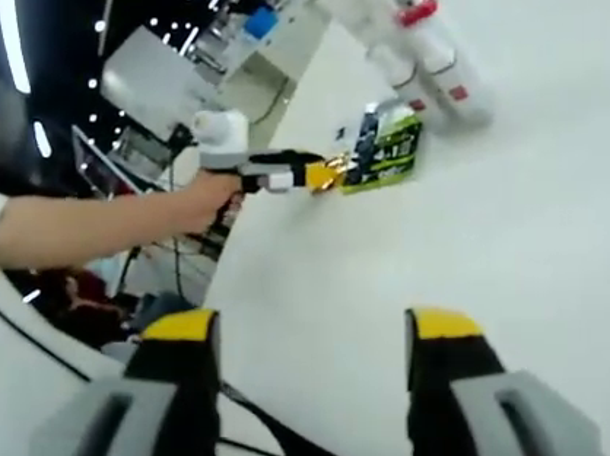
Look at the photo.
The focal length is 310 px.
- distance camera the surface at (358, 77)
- 20.4 inches.
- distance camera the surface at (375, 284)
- 11.1 inches.
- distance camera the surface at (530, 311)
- 6.2 inches.
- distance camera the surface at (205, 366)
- 3.2 inches.
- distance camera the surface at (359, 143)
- 16.0 inches.
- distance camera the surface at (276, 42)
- 97.9 inches.
